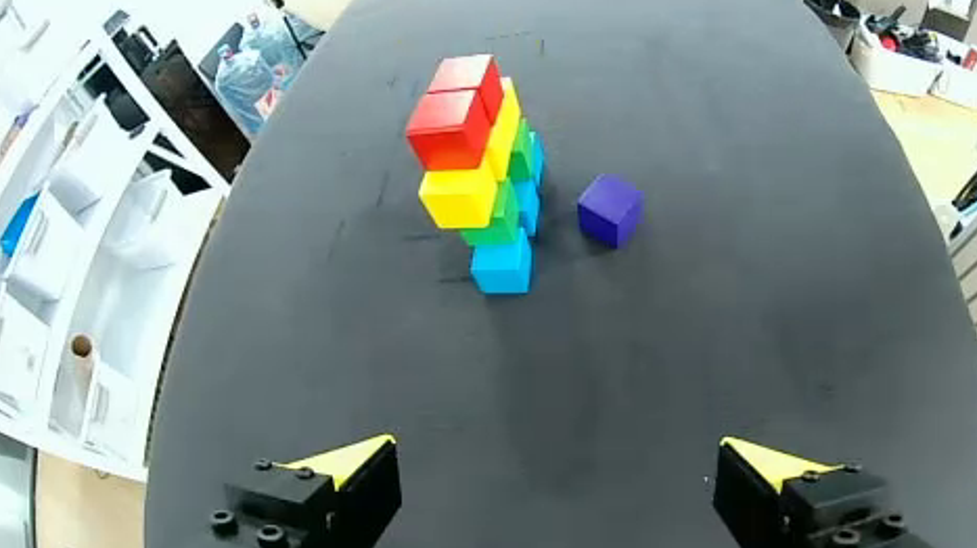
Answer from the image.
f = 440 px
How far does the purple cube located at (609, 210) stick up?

I'd say 0.030 metres.

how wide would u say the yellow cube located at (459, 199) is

Somewhere near 0.038 metres.

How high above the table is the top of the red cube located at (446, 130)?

It reaches 0.118 metres.

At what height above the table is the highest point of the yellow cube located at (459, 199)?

It reaches 0.091 metres.

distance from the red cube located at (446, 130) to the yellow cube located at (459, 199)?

Around 0.036 metres.

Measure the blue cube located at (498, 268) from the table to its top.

It stands 0.031 metres high.

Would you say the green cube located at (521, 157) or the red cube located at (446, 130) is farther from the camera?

The green cube.

